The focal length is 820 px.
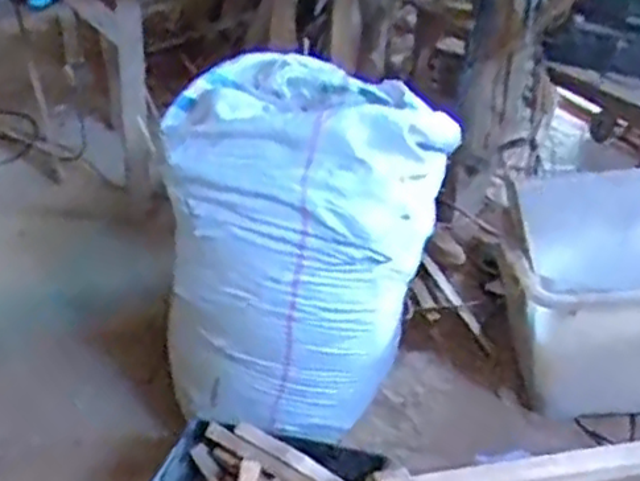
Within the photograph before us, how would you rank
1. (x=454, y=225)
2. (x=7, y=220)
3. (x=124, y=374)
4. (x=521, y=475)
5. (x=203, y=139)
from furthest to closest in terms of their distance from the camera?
(x=454, y=225) > (x=7, y=220) > (x=124, y=374) > (x=203, y=139) > (x=521, y=475)

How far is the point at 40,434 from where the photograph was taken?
1.709 m

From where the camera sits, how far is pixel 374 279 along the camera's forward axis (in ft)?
4.690

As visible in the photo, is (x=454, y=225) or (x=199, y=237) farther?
(x=454, y=225)

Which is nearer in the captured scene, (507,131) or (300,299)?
(300,299)

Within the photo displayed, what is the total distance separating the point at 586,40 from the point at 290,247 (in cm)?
109.2

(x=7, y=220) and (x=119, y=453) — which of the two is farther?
(x=7, y=220)

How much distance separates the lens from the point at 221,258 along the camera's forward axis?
1.397m

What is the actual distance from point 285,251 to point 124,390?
538 millimetres

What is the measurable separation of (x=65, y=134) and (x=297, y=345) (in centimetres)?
129.7

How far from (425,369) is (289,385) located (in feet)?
1.391

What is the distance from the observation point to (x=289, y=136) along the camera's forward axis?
1.334 metres

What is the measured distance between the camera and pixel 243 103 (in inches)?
55.03

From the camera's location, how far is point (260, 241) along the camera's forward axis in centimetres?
136.5

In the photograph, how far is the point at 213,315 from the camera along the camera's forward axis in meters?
1.452

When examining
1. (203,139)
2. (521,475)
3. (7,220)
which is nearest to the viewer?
(521,475)

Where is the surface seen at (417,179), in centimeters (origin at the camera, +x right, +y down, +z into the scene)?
(16.8, -10.6, 141.0)

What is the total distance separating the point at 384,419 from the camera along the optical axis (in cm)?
174.6

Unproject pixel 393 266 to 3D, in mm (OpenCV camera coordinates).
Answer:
(132, 46, 1465)

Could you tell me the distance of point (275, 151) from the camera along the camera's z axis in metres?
1.335

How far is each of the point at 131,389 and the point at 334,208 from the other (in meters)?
0.622

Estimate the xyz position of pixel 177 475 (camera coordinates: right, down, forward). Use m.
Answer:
(-0.247, 0.405, 1.418)

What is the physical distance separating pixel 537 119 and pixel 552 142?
0.185 metres
